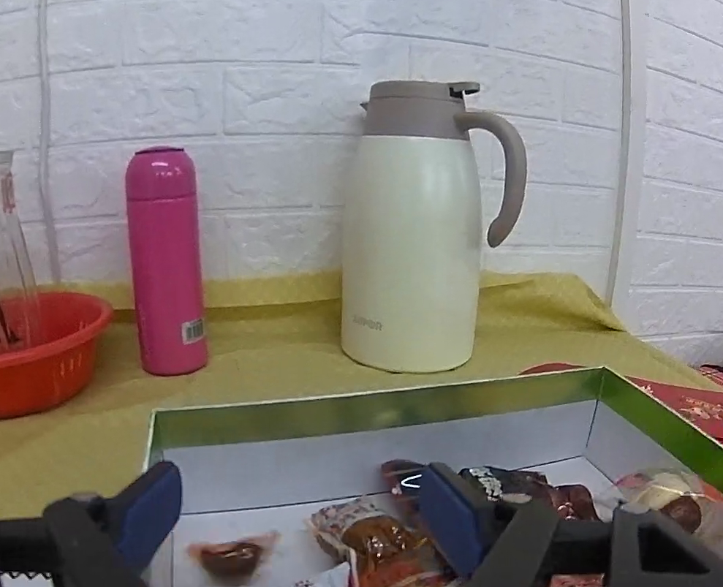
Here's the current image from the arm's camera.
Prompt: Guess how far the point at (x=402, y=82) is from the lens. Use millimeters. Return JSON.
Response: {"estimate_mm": 449}

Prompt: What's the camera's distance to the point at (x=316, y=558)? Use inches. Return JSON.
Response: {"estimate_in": 9.8}

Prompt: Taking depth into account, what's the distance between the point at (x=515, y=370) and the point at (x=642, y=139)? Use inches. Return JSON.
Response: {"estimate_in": 15.0}

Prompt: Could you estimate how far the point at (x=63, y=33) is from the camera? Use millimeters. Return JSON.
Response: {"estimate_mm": 436}

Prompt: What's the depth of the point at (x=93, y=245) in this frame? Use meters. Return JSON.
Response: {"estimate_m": 0.503}

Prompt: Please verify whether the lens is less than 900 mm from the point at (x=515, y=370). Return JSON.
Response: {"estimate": true}

